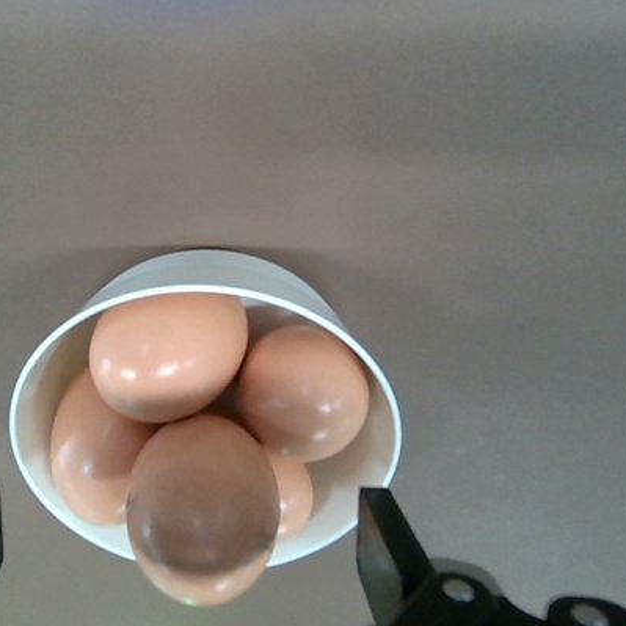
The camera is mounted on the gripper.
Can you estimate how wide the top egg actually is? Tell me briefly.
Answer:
The true width of the top egg is 0.041 meters.
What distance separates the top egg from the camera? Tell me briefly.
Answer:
The range from the camera to the top egg is 0.152 meters.
